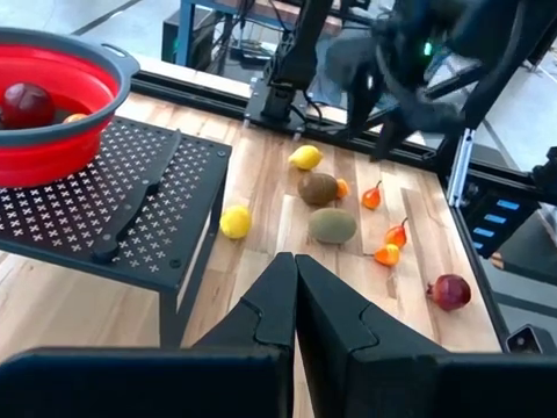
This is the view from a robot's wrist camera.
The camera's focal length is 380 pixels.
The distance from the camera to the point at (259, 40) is 8.6 ft.
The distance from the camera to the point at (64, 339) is 1.2 ft.
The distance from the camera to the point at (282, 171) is 2.2 ft.
